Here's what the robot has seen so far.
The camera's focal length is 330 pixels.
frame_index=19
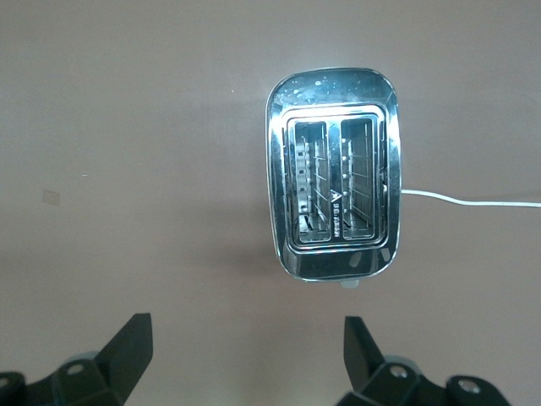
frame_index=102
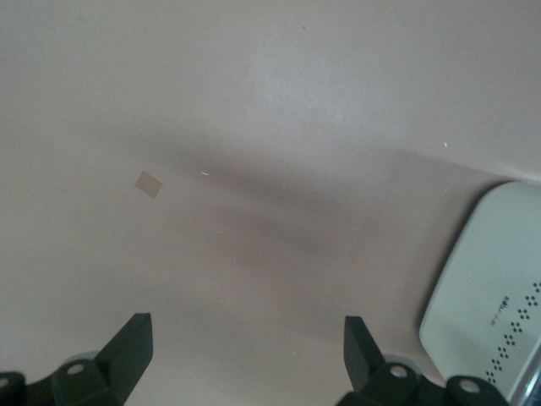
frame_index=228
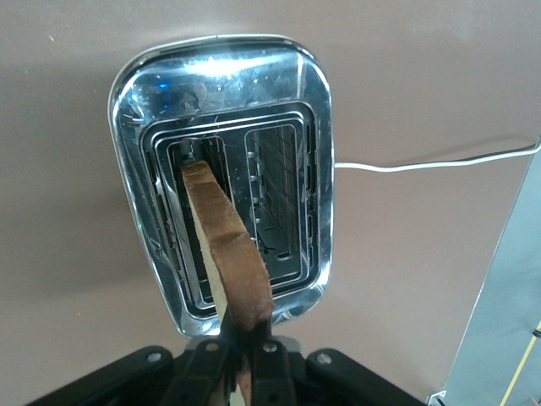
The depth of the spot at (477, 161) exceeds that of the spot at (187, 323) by 280 millimeters.
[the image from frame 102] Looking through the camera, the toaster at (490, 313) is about 313 millimeters away.
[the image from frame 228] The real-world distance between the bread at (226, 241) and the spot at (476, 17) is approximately 496 millimeters.
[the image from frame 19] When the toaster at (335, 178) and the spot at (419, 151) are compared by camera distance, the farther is the spot at (419, 151).
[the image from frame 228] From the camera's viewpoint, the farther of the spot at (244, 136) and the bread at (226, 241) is the spot at (244, 136).
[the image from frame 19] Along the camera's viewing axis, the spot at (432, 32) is 521 millimeters out.
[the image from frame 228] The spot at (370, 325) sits 658 millimeters from the camera.
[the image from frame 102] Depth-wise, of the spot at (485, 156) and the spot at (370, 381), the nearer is the spot at (370, 381).
